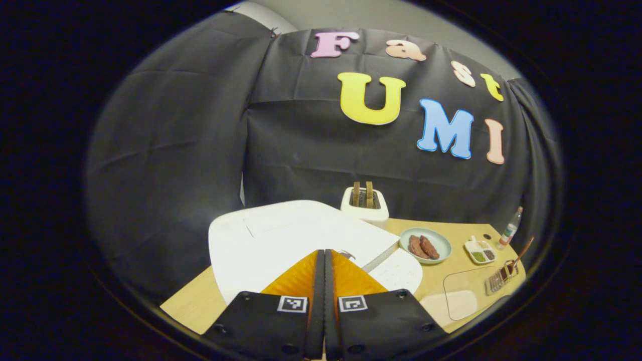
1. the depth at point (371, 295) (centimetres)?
6.5 centimetres.
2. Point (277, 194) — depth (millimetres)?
904 millimetres.
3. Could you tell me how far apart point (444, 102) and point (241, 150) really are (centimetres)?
121.7 centimetres.
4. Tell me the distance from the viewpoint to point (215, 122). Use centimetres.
64.9 centimetres.
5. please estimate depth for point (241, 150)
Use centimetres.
87.5 centimetres.
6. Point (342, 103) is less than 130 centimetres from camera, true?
Yes.
